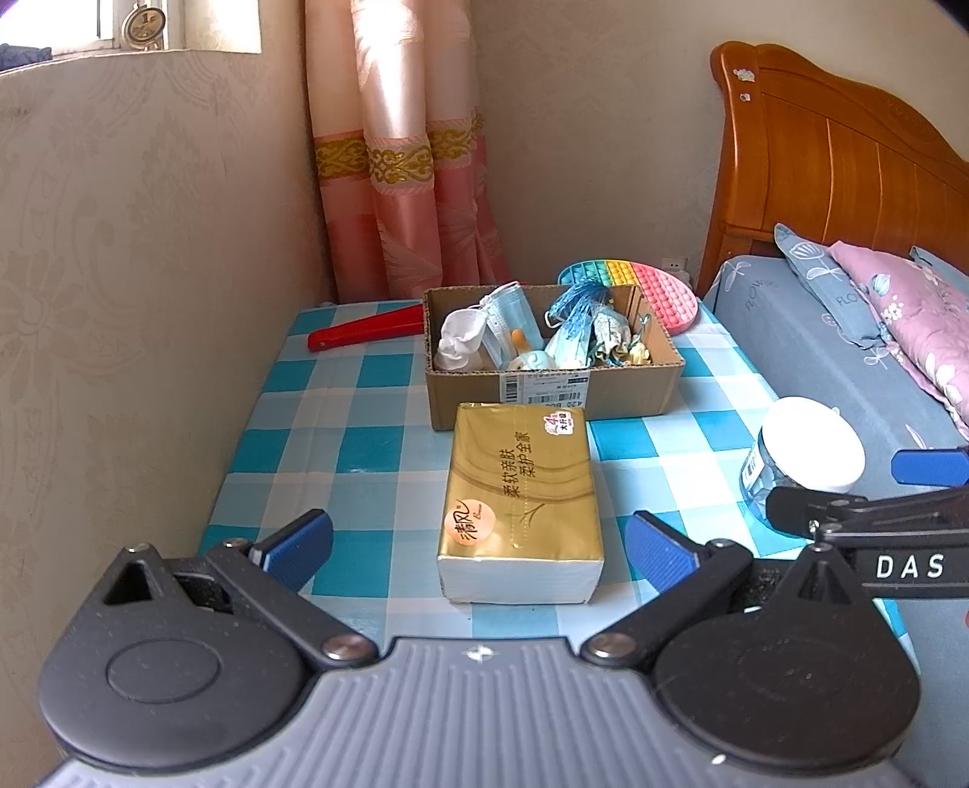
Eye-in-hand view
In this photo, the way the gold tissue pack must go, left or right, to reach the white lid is right.
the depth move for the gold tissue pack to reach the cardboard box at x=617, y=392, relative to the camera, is farther
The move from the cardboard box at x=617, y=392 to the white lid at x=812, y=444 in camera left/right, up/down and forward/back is 13.8 cm right, 4.2 cm down and 10.3 cm back.
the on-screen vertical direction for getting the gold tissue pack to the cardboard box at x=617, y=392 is up
